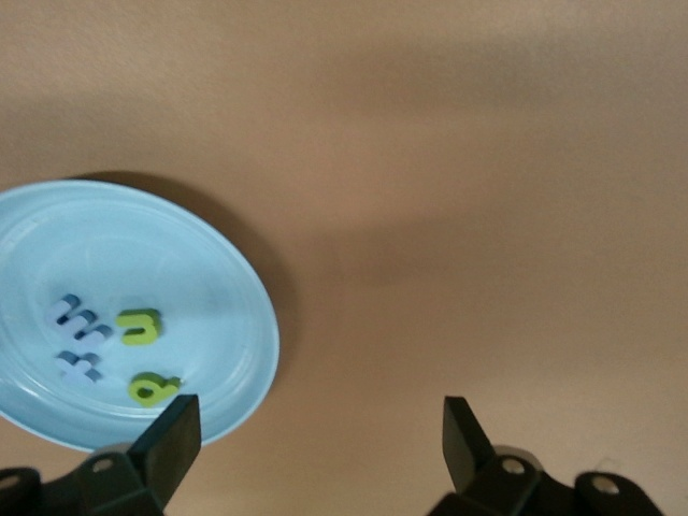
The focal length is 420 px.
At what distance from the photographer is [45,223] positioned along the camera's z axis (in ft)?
0.783

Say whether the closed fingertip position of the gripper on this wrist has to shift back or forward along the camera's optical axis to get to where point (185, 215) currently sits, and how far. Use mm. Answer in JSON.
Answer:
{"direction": "forward", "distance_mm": 56}

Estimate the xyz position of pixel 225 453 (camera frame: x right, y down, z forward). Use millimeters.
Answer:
(-99, 154, 336)

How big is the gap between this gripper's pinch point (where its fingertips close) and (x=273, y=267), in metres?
0.126

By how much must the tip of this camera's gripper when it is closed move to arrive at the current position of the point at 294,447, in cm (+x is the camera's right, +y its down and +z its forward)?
(-3.3, 8.9, 17.4)

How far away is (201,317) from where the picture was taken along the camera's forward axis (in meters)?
0.276

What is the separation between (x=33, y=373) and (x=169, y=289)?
115 mm

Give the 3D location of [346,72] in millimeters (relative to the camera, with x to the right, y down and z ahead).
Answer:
(0, -103, 225)

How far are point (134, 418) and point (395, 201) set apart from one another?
0.799 feet

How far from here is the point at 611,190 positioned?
26.5 centimetres

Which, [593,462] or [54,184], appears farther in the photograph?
[593,462]

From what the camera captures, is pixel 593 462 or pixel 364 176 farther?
pixel 593 462

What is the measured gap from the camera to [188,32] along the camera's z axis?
21.1 cm

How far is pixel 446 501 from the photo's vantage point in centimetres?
8.5

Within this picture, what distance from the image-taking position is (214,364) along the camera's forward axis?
11.51 inches

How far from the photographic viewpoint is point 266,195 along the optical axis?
0.817 ft

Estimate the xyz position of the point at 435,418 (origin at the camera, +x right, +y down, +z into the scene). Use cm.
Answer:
(7.2, 12.7, 33.7)

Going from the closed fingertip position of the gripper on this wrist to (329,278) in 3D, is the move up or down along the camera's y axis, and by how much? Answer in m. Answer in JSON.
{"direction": "up", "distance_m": 0.051}

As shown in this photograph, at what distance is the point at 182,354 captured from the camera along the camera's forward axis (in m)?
0.287

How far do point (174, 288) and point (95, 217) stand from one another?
0.061 metres

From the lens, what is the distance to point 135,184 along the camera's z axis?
9.46 inches

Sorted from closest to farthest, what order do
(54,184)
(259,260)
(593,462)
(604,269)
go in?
1. (54,184)
2. (259,260)
3. (604,269)
4. (593,462)

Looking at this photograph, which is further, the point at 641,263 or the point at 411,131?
the point at 641,263

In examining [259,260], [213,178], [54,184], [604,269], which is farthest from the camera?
[604,269]

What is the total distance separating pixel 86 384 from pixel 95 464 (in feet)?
0.731

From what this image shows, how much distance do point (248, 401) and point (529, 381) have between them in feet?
0.709
